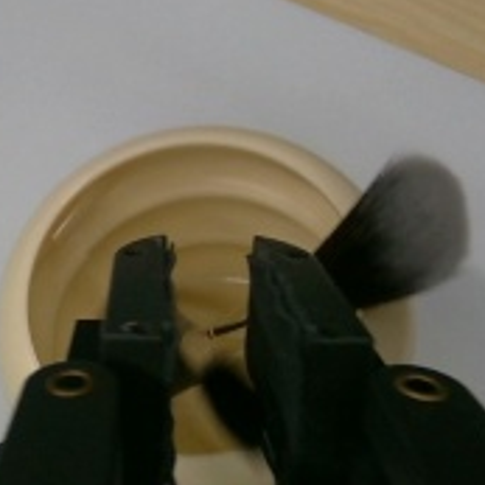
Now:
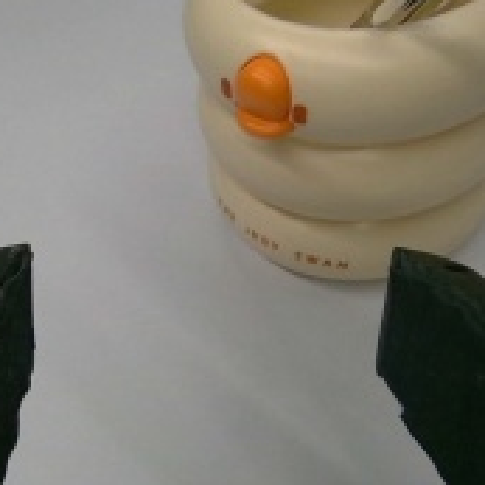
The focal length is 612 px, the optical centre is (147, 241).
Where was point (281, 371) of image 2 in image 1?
out of view
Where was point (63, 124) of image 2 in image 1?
out of view
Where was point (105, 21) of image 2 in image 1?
out of view
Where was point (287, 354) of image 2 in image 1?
out of view
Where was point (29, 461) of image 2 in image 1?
out of view
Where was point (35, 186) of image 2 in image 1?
out of view
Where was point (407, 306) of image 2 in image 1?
on the gripper
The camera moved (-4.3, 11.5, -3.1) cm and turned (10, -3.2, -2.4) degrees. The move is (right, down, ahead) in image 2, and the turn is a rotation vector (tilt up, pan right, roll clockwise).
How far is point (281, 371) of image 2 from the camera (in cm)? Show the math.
Match in image 1: out of view, so can't triangulate
Estimated depth ≈ 20.0 cm
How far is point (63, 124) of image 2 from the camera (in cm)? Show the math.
Match in image 1: out of view, so can't triangulate
Estimated depth ≈ 30.2 cm
